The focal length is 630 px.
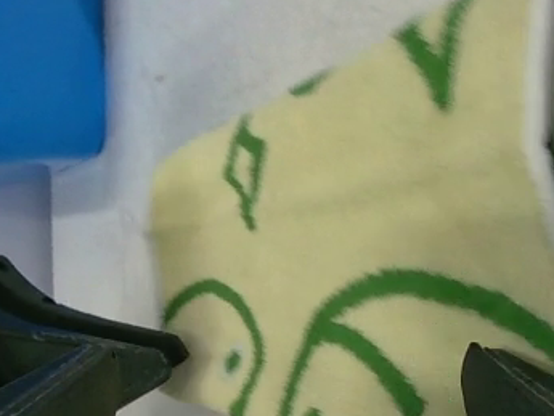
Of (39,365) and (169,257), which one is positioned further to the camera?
(169,257)

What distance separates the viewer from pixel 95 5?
0.525 metres

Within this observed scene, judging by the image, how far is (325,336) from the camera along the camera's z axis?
0.658ft

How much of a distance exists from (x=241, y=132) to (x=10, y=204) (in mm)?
587

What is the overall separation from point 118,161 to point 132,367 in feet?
0.771

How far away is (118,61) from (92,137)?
76mm

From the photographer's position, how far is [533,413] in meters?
0.102

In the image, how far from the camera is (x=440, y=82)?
0.153 metres

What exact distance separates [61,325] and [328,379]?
0.153m

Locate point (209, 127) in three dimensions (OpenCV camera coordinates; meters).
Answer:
(-0.034, -0.039, 0.323)

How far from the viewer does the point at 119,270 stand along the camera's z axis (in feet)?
1.556

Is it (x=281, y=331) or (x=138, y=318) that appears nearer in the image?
(x=281, y=331)

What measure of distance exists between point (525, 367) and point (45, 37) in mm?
469

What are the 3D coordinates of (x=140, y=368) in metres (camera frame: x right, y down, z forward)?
(-0.060, 0.071, 0.274)

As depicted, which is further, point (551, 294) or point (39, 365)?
point (39, 365)

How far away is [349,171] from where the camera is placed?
0.189 meters

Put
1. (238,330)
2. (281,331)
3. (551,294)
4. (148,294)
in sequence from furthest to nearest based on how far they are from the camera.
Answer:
(148,294) → (238,330) → (281,331) → (551,294)

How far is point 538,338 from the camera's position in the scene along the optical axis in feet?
0.418

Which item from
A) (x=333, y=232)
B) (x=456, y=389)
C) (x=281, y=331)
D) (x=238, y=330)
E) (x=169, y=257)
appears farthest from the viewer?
(x=169, y=257)

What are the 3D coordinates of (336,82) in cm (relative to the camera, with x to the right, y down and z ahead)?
(1.8, -3.7, 19.5)

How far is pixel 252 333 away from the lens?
245mm

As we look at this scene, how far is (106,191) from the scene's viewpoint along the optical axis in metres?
0.506

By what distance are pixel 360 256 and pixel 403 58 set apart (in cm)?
5.6
